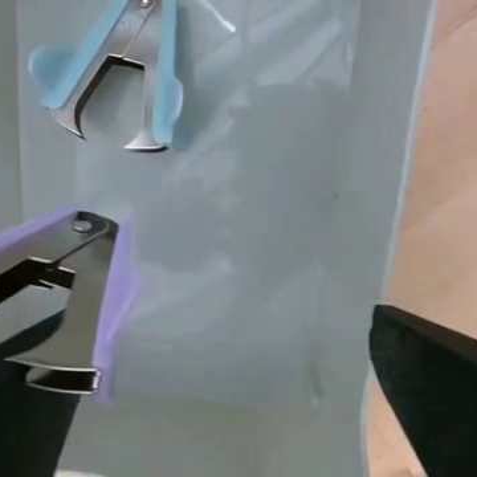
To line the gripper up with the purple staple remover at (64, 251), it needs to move 3.8cm left.
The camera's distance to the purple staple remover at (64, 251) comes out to 9.7cm.
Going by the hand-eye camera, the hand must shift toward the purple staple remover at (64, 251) up.
